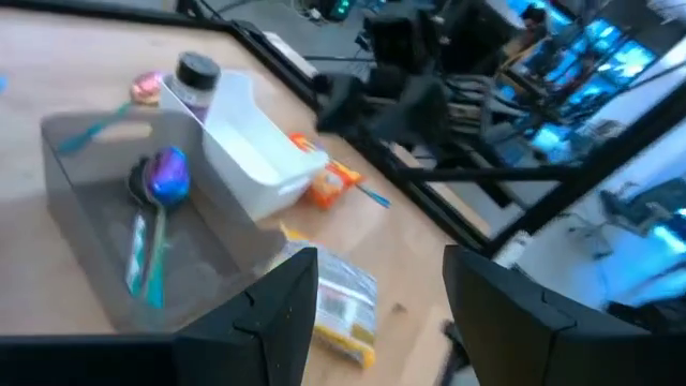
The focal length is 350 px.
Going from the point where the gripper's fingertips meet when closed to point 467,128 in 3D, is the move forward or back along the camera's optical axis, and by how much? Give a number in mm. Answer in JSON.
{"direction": "forward", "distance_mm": 198}

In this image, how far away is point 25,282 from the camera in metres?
0.26

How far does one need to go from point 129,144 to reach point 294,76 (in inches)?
19.15

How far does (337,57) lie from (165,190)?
3759 mm

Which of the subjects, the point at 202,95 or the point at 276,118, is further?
the point at 276,118

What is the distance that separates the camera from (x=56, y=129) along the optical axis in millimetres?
286

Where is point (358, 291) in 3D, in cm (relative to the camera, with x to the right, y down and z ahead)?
(1.5, 10.8, 39.7)

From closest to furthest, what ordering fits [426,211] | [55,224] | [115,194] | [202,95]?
[55,224]
[115,194]
[202,95]
[426,211]

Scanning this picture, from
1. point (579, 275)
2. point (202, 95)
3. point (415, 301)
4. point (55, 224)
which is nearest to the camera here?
point (55, 224)

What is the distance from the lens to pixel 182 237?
36.2 cm

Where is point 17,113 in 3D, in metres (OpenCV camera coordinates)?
(-0.340, -0.086, 0.356)

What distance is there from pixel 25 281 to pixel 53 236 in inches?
1.75

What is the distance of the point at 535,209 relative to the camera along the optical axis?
0.59 metres

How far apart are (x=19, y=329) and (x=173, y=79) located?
0.921 ft

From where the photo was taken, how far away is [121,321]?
27.5 centimetres

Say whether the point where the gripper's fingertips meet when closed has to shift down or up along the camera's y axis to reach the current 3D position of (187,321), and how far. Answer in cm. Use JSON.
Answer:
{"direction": "down", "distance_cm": 9.2}

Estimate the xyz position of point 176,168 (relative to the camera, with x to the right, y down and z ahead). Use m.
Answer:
(-0.181, -0.030, 0.369)

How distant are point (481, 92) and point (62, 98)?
1.505 feet

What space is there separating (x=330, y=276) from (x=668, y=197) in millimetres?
4814

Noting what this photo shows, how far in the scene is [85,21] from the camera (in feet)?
1.70

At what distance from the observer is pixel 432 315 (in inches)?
19.69

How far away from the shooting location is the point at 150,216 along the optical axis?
0.35 meters

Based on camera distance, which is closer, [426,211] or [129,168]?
[129,168]

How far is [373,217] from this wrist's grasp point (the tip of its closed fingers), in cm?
48.2

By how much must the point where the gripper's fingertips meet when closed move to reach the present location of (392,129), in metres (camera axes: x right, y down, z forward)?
(0.027, -0.071, 0.161)

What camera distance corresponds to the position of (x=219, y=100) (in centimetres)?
50.2

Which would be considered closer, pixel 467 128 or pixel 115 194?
pixel 467 128
